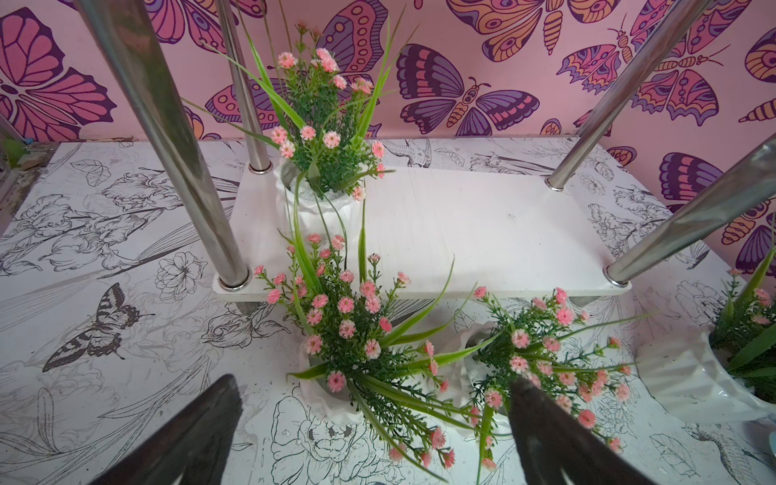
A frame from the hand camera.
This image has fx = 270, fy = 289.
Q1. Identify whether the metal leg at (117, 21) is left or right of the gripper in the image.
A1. Left.

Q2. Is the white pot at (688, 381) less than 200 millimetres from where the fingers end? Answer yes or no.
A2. No.

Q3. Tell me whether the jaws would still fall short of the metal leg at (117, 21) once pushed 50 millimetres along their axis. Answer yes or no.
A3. Yes.

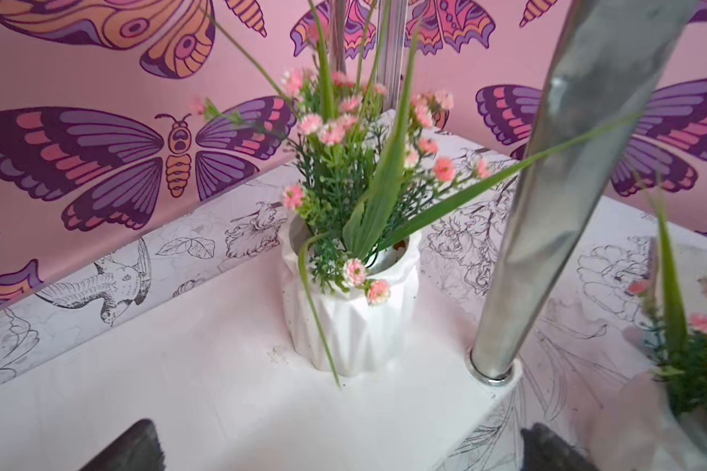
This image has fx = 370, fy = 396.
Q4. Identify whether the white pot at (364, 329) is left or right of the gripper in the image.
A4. Right.

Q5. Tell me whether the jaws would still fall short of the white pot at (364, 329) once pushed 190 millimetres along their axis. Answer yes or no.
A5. No.

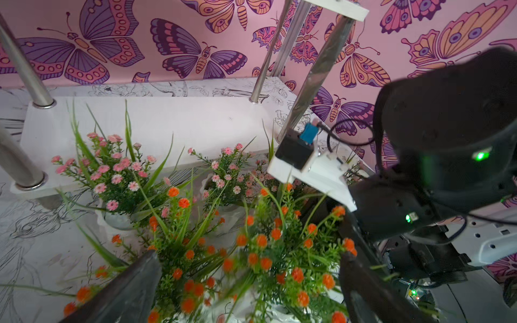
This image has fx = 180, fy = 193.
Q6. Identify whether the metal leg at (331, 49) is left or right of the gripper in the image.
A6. Right.

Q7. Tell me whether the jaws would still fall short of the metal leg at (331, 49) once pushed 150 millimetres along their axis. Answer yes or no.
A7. Yes.

